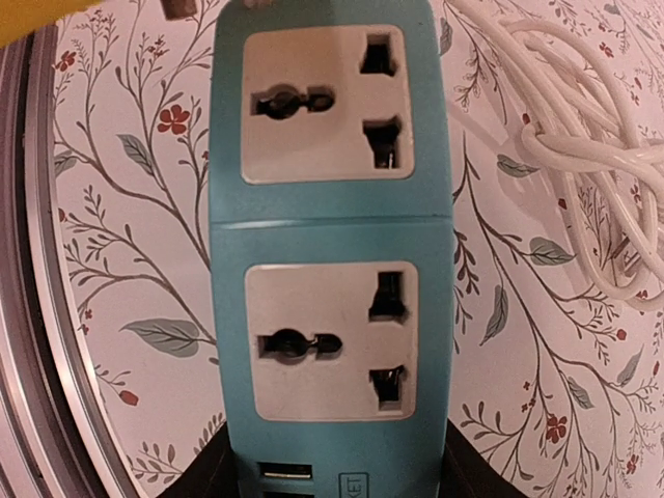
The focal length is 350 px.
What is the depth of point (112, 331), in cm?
12.2
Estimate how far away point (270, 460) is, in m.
0.07
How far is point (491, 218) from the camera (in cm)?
15.0
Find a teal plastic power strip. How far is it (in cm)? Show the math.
Pixel: (365, 220)
Opposite edges: (212, 249), (451, 249)
Apparent size = 451 - 212 = 239 px
Actual size ≈ 4.8 cm
Depth = focal length × actual size / apparent size = 350 × 4.8 / 239 = 7.0 cm
